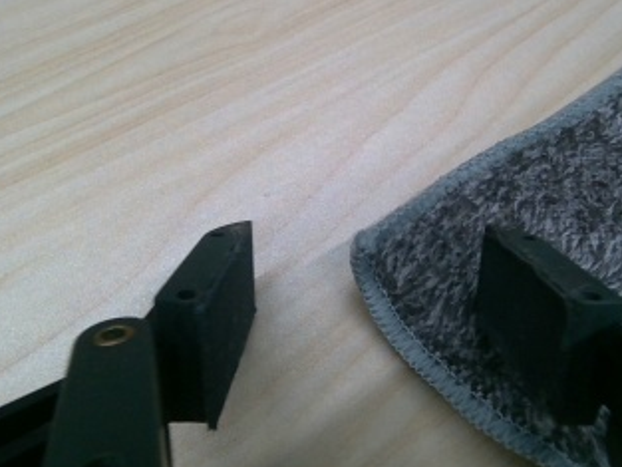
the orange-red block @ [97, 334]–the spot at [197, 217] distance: orange-red block not visible
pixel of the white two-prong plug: white two-prong plug not found
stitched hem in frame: yes
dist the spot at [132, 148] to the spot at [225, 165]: 2.9 centimeters
